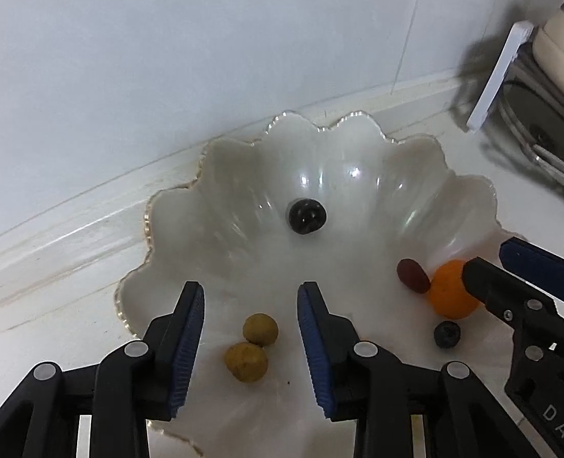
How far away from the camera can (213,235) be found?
22.5 cm

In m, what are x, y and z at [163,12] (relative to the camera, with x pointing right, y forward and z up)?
(-0.062, 0.134, 0.118)

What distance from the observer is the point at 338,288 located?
0.240 meters

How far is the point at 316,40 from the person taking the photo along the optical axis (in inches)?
8.18

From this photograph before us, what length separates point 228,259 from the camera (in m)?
0.234

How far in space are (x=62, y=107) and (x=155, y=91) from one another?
0.060m

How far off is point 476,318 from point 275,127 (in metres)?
0.222

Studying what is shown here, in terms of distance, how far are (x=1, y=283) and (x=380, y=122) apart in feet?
1.333

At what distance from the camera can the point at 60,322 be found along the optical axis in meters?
0.208

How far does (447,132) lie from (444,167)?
0.164 m

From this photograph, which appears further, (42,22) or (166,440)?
(166,440)

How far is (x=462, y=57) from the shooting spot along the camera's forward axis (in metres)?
0.330

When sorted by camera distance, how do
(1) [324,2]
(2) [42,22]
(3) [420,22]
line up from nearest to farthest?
(2) [42,22] → (1) [324,2] → (3) [420,22]

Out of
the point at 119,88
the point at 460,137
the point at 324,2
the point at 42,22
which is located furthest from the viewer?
the point at 460,137

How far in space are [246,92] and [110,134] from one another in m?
0.102

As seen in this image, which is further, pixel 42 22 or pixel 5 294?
pixel 5 294

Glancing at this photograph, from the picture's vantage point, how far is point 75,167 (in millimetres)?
180

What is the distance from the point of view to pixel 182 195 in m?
0.204

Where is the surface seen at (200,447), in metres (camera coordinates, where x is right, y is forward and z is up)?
(-0.038, 0.131, -0.114)

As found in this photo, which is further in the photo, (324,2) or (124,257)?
(124,257)

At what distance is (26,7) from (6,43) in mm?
22

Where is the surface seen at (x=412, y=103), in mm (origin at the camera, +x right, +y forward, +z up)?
(155, 325, 141)

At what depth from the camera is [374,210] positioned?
0.267m
